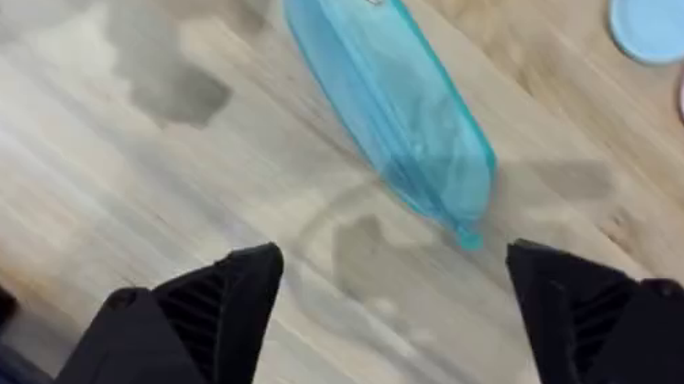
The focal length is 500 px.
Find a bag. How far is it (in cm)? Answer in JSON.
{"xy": [375, 64], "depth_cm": 31.0}
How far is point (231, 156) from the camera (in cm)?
41.0
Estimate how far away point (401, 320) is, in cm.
43.0
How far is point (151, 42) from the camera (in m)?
0.396
